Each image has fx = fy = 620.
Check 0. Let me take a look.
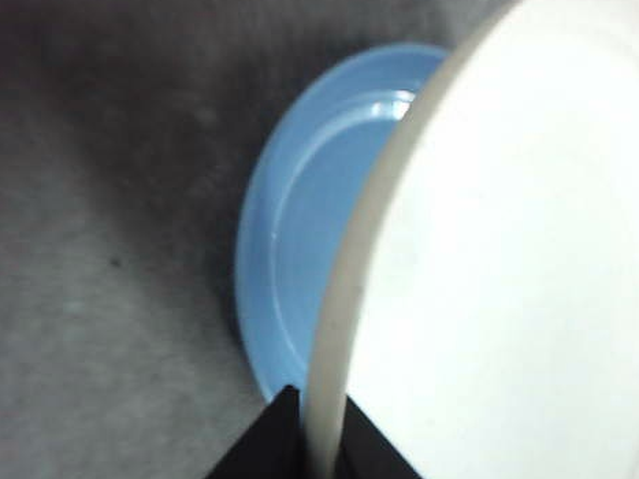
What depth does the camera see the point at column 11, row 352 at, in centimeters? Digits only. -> 21.6
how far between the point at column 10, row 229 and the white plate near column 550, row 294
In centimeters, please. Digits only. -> 18.1
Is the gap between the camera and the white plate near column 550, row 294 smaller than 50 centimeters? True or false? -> True.
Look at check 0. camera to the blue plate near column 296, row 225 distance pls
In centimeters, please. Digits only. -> 27.2
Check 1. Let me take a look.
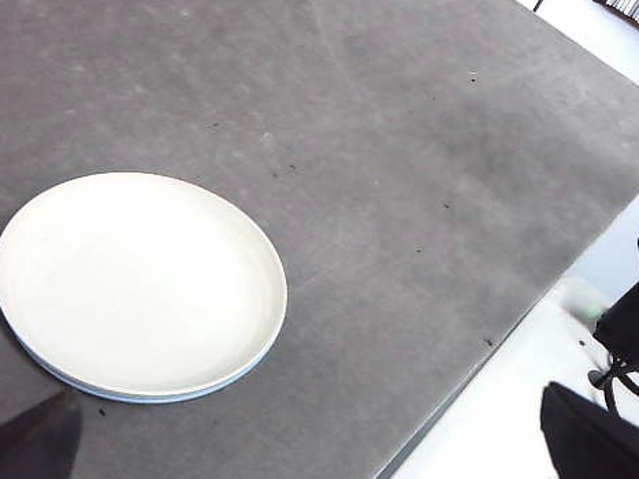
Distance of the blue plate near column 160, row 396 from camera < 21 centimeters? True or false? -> False.
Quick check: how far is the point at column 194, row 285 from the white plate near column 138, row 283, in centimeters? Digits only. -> 4.2
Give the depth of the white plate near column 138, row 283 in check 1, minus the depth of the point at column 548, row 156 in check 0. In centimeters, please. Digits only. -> 29.6
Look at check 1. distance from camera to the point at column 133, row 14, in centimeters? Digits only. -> 70.0
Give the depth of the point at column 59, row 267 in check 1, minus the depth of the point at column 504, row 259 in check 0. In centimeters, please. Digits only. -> 28.7
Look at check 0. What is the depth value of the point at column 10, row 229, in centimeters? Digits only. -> 21.5
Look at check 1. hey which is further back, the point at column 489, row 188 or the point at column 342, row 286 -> point at column 489, row 188
